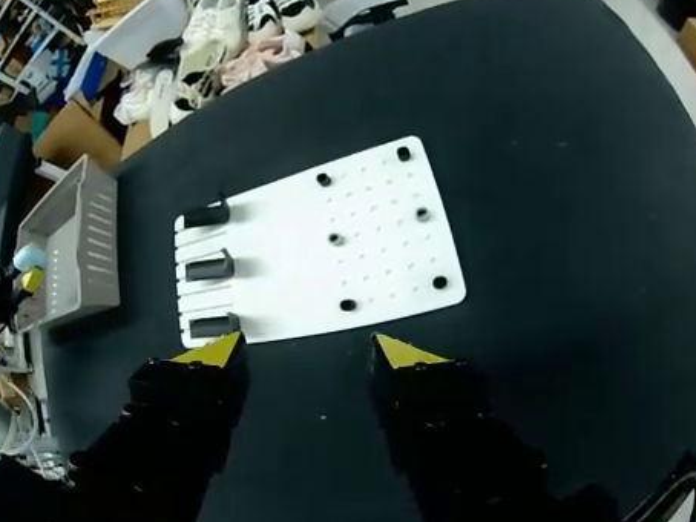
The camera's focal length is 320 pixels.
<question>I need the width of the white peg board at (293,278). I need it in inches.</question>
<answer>Approximately 6.1 inches</answer>
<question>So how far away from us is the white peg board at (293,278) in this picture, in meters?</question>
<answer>Approximately 0.301 meters</answer>
